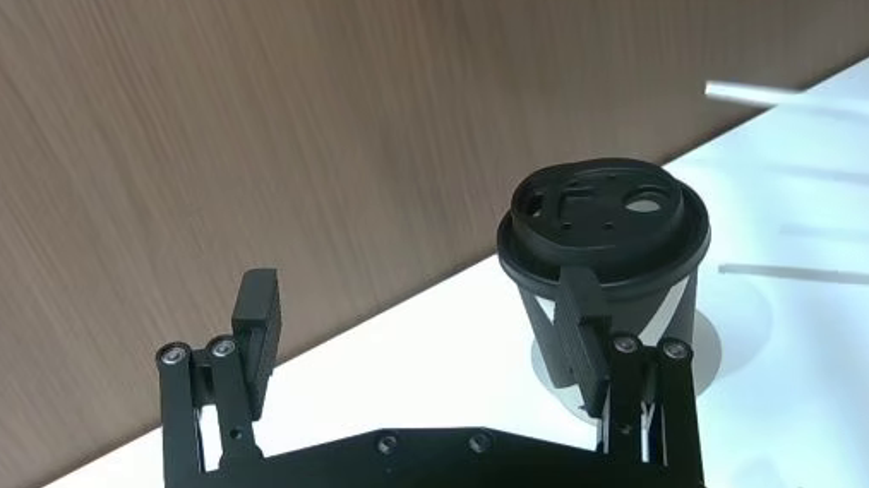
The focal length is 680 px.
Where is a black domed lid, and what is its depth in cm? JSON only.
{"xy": [611, 216], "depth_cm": 27.9}
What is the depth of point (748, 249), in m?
0.398
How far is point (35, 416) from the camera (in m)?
0.364
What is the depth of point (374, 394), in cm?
37.9
